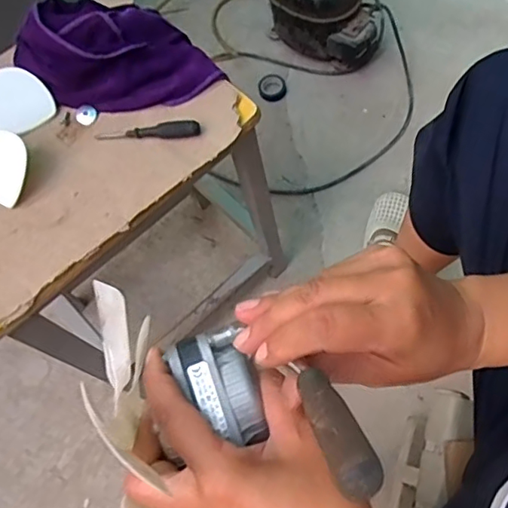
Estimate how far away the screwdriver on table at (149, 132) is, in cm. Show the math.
Endpoints: (96, 137), (201, 130)
Physical size ~ 10.4 cm
Apparent size = sqrt((201 - 96)**2 + (137 - 130)**2) = 105 px
Focal length ~ 550 px
Distance = focal length * physical size / apparent size = 550 * 10.4 / 105 = 54.5 cm
